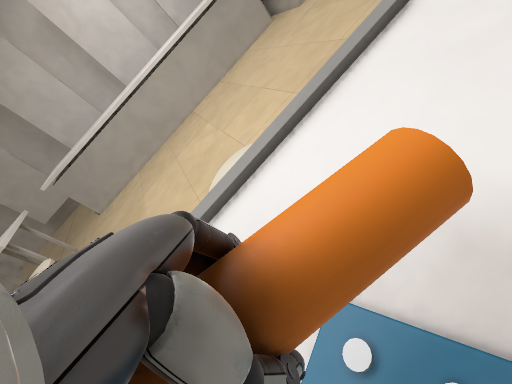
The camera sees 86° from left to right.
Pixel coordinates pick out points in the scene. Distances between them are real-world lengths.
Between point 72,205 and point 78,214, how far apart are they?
0.622m

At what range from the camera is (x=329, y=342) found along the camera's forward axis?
222 mm

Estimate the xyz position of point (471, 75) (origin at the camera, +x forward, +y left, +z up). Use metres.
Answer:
(0.294, -0.231, 0.125)

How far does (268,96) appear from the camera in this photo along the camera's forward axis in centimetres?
259.1

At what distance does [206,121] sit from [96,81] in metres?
3.057

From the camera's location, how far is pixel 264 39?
3.797m

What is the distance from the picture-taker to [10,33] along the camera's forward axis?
4336 mm

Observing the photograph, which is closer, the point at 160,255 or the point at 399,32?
the point at 160,255

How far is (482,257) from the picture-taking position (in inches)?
7.82

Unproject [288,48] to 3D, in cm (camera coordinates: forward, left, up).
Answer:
(298.0, -35.3, 156.0)

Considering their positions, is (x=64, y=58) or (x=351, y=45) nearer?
(x=351, y=45)

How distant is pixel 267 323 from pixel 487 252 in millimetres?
189

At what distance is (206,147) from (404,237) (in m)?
2.865

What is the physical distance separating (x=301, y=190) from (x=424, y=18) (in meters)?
0.319

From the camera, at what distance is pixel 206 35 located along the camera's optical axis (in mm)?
3766

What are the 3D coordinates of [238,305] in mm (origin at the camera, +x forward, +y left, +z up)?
(105, 7, -44)

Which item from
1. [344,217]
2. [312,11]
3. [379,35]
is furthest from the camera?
[312,11]

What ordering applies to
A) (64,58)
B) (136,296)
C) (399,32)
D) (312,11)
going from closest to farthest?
(136,296)
(399,32)
(312,11)
(64,58)

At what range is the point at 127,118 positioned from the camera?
3.769m

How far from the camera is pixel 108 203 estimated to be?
410.2cm

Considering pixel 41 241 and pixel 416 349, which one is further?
pixel 41 241

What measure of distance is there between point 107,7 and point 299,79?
3917 millimetres

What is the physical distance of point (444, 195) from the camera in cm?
11.7
